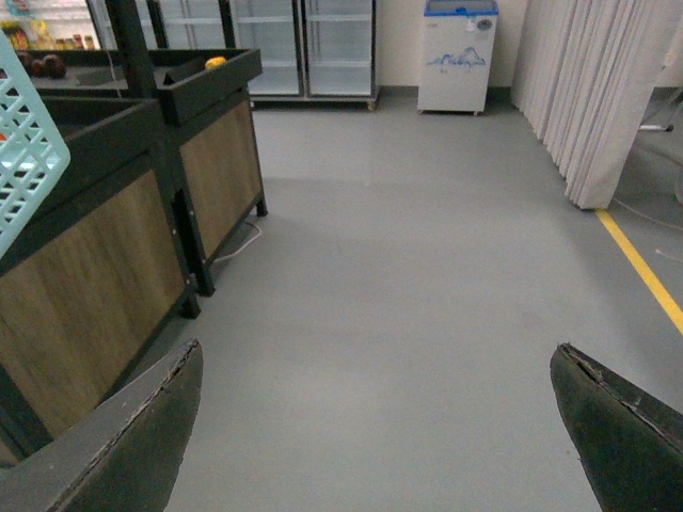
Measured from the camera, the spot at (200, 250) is 1326 mm away.
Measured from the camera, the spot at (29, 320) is 812 mm away.
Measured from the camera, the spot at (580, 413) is 88 mm away.
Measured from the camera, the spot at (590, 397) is 85 mm away.
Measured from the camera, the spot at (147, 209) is 1130 mm away.
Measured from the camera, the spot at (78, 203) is 908 mm away.
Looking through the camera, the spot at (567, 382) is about 93 mm away.
